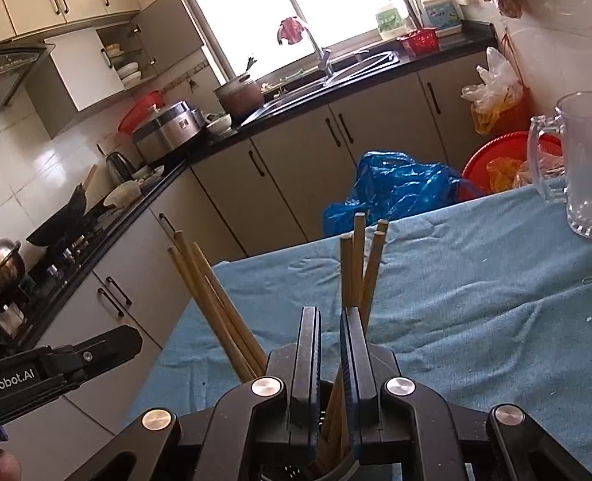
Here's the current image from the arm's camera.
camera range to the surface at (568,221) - 34cm
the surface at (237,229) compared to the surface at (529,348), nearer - the surface at (529,348)
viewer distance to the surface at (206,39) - 179cm
